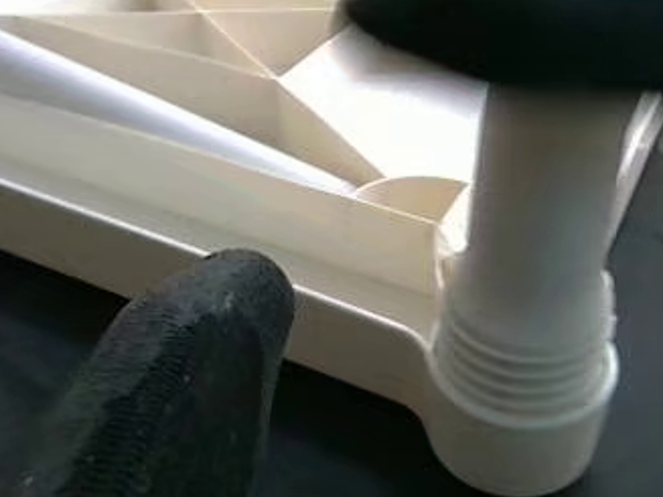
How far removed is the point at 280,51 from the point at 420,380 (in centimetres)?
23.6

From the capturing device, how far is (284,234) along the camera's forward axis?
0.30 metres

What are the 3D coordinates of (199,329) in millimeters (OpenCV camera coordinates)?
(-12, 7, 80)

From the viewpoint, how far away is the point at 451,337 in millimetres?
251

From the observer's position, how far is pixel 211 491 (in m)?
0.08

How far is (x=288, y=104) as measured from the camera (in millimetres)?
380

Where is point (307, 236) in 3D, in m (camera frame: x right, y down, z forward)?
(-0.008, -0.005, 0.300)

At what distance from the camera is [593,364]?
0.24m

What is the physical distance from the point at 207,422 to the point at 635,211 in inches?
13.55

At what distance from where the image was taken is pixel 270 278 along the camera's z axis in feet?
0.33

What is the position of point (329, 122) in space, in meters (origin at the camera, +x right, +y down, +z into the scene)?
(0.000, -0.054, 0.362)

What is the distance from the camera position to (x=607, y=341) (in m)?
0.24

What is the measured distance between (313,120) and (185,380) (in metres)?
0.30

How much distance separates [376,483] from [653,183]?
0.733 ft

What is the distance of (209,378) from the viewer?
0.08 m

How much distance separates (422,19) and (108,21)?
0.976 feet

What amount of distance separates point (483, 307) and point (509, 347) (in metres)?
0.01

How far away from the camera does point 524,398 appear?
0.24 metres
